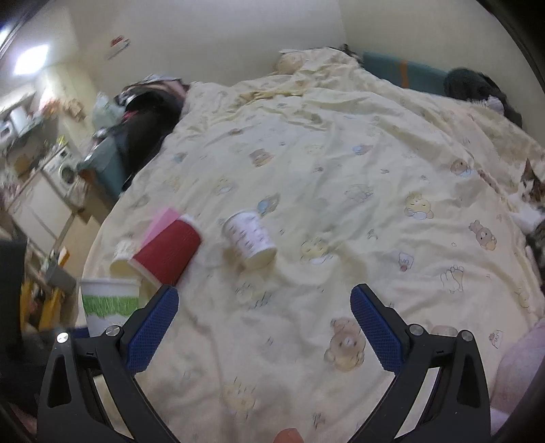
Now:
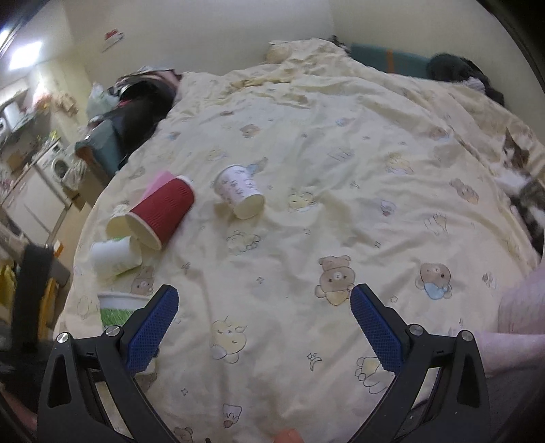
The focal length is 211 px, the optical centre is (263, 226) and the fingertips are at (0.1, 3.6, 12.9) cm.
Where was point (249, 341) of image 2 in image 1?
[258, 402]
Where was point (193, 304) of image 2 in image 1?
[202, 360]
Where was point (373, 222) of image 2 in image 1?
[389, 280]
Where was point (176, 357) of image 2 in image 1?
[186, 408]
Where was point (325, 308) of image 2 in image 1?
[333, 373]
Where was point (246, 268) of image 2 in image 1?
[256, 326]
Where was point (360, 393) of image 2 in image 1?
out of view
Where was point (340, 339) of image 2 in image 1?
[343, 404]
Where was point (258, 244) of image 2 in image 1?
[269, 300]
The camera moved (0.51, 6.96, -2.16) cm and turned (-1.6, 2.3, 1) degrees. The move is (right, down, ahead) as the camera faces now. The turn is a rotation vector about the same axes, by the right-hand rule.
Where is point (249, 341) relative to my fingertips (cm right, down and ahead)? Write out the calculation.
Same point in image 1: (258, 402)
Lens distortion: too large to triangulate
Depth by eye ≈ 20.5 cm
Right of the camera ≈ -1.5 cm
Down from the camera ≈ 12.6 cm
From the fingertips = (right, down, depth) - fingertips = (-1.5, 12.6, 20.5) - (0.1, 3.6, 12.9) = (-1.6, 9.0, 7.6) cm
Is that point where the fingertips would close? no
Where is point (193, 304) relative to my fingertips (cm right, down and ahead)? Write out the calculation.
Same point in image 1: (202, 360)
Lens distortion: too large to triangulate
Depth by eye ≈ 25.1 cm
Right of the camera ≈ -9.2 cm
Down from the camera ≈ 10.2 cm
From the fingertips = (right, down, depth) - fingertips = (-9.2, 10.2, 25.1) - (0.1, 3.6, 12.9) = (-9.3, 6.6, 12.2) cm
Is that point where the fingertips would close? no
